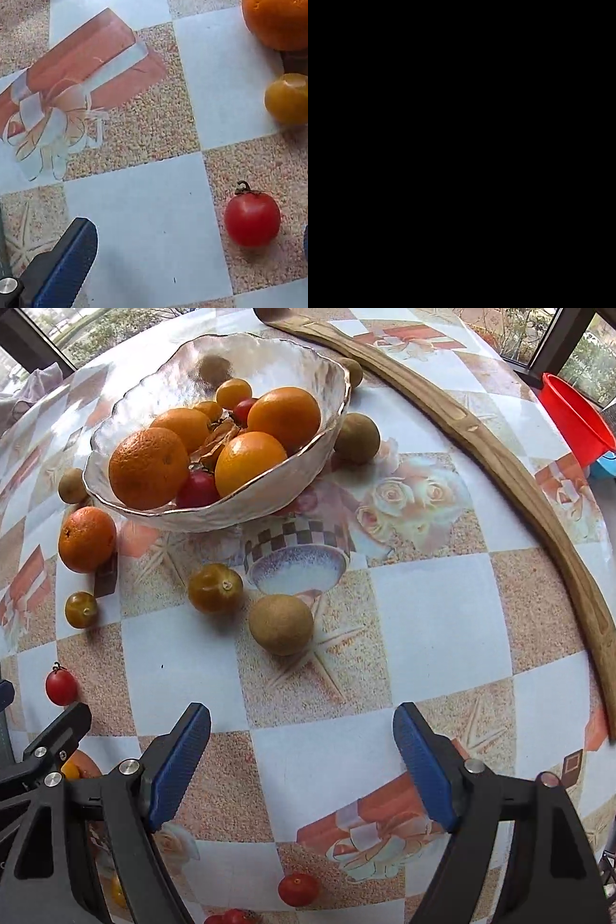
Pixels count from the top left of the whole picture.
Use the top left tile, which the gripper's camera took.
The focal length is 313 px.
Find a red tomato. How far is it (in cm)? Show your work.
Location: (252, 216)
Opposite edges: (237, 245), (266, 193)
Apparent size = √((266 − 237)² + (245 − 193)²) = 60 px
True size ≈ 2.2 cm
Distance from the camera = focal length × true size / apparent size = 313 × 2.2 / 60 = 11.5 cm
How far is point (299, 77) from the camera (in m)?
0.12
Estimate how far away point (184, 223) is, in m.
0.13
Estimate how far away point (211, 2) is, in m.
0.14
